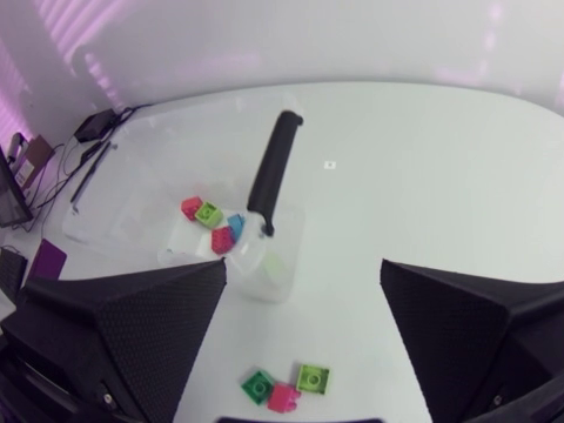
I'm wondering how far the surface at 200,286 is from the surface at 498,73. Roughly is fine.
66 centimeters.
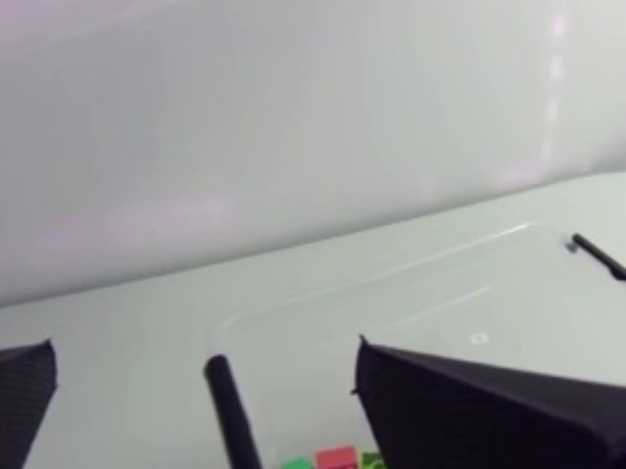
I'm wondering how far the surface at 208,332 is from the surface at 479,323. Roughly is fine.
31 centimeters.
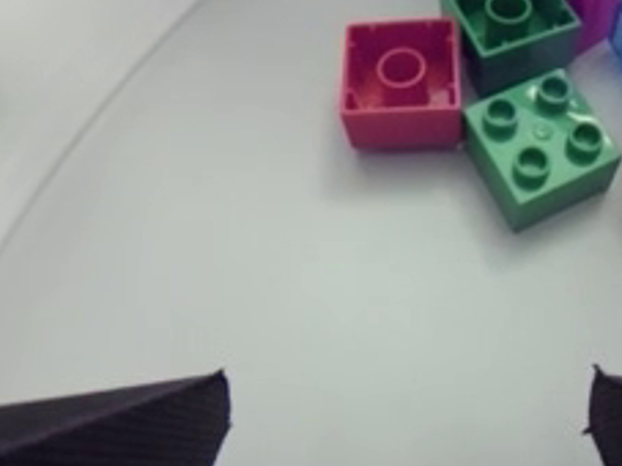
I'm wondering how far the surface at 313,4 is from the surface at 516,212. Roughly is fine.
11 centimeters.
